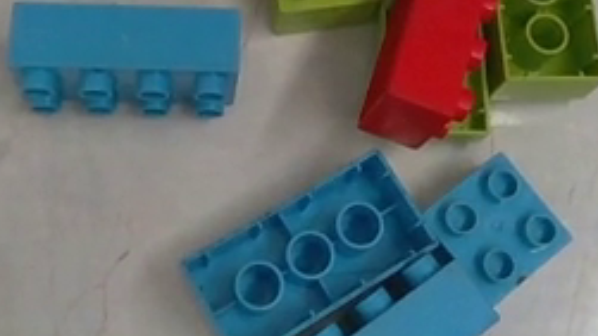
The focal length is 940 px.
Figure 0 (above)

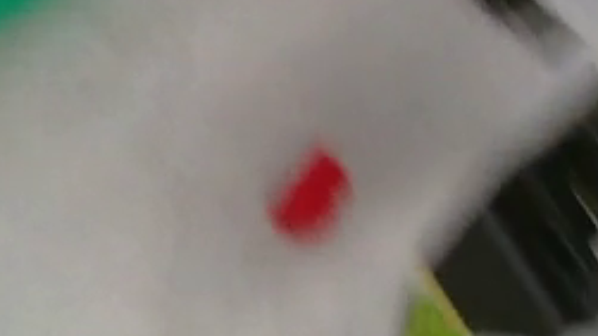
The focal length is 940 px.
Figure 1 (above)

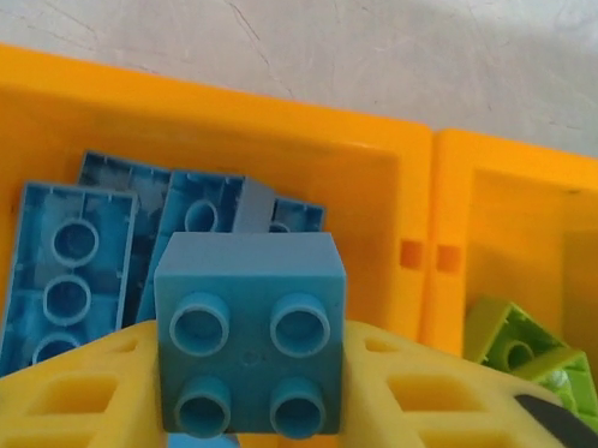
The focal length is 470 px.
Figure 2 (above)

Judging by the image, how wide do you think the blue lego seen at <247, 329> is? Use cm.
3.0 centimetres
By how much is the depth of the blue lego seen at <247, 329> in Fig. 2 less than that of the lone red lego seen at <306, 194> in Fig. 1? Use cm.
35.2 centimetres
